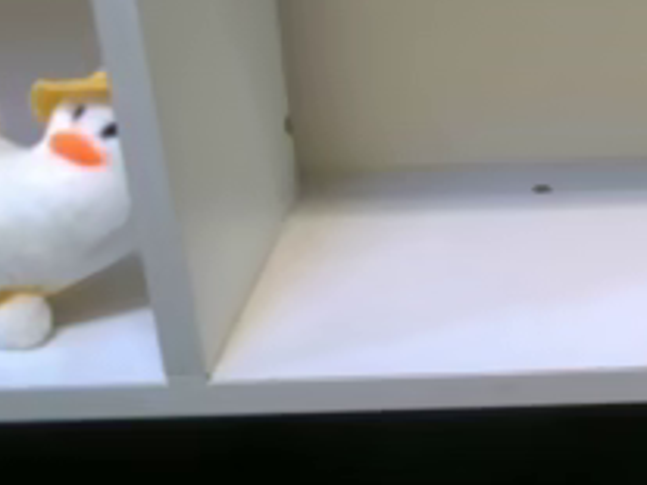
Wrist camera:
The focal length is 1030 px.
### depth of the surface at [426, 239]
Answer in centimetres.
40.5 cm

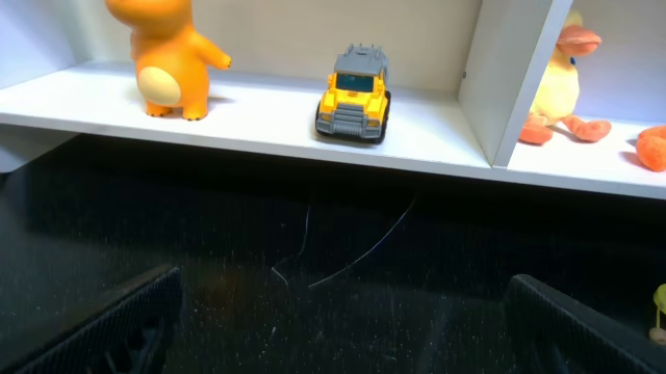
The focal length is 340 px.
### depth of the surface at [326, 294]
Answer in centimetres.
28.0 cm

